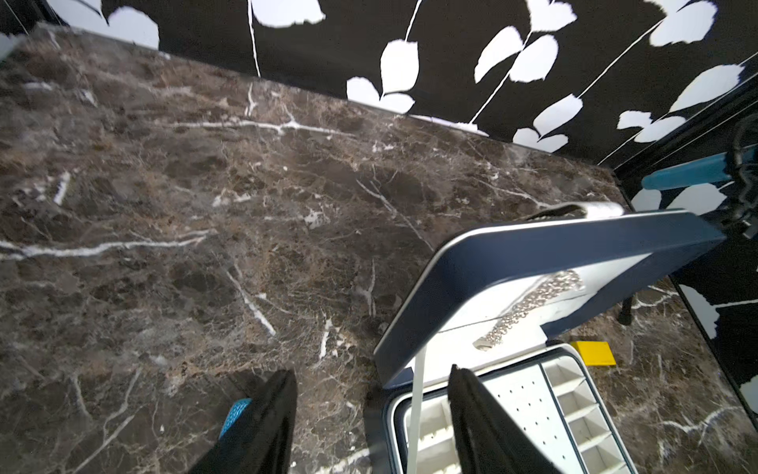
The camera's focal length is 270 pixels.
Q: What's the remaining forward stroke to the yellow block at (x=596, y=352) in cm? No need to be exact. Write numbers in words.
A: Twenty centimetres.
Q: Say the depth of the marble at (x=227, y=214). In cm, please. No need to be exact. Write numbers in words.
A: Thirty-two centimetres.
Q: The yellow block at (x=596, y=352), left of the hand or right of it?
A: Right.
